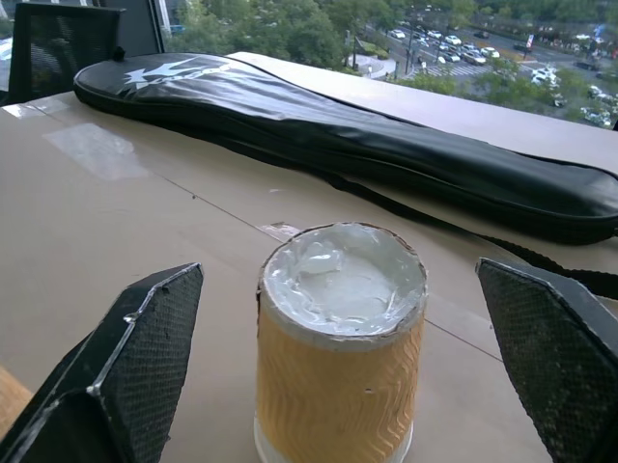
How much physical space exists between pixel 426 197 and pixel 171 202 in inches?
7.91

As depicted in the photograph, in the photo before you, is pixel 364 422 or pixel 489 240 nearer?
pixel 364 422

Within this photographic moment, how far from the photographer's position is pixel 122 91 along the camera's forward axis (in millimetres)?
438

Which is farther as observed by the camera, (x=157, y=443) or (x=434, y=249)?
(x=434, y=249)

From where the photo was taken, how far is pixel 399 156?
30.1 centimetres

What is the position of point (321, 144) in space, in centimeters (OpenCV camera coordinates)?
(1.6, -7.5, 33.1)

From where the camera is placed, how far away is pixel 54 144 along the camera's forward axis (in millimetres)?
399

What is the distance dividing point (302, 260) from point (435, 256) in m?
0.152

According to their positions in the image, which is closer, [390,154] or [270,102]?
[390,154]

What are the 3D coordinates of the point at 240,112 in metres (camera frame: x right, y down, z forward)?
(-0.060, -0.115, 0.370)

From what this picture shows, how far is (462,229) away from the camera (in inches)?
10.65

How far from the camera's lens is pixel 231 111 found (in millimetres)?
374

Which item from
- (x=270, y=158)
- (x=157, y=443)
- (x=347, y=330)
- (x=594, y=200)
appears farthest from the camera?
(x=270, y=158)

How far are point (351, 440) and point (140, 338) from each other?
3.00 inches

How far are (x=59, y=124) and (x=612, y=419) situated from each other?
535 mm

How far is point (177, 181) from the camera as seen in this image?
12.92 inches

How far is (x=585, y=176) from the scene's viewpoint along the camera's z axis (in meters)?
0.284

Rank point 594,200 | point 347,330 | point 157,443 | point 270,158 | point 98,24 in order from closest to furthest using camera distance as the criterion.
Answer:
point 157,443 → point 347,330 → point 594,200 → point 270,158 → point 98,24

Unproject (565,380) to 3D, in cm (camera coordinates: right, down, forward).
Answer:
(4.7, 2.7, 6.7)

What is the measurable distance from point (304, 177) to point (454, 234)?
0.431 feet

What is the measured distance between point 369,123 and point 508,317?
0.948 feet

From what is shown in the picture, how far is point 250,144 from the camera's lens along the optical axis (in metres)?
0.374

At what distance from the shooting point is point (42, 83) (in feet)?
2.985
